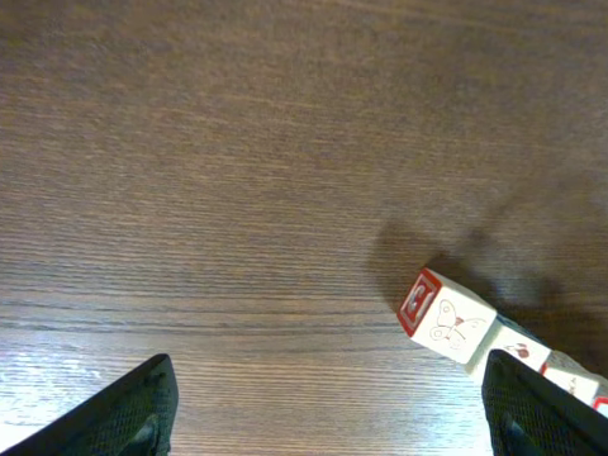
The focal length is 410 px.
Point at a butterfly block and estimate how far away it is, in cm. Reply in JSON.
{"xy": [446, 317], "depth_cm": 18.6}
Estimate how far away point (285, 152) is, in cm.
19.5
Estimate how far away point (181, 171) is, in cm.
19.3
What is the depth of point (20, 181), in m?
0.187
